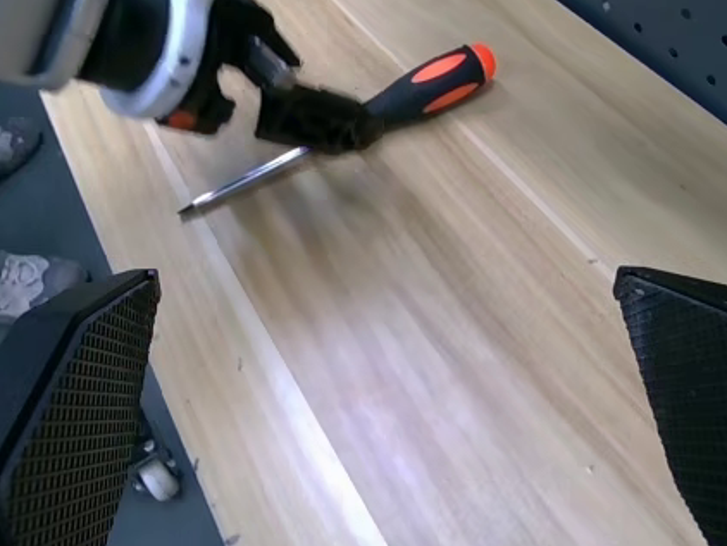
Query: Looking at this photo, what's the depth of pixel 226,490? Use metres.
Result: 0.282 metres.
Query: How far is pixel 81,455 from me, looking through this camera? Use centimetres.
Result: 7.2 centimetres.
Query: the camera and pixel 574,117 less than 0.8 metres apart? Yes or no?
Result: Yes.
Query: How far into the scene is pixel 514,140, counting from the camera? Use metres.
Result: 0.349 metres.
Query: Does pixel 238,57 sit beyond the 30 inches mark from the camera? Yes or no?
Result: No.
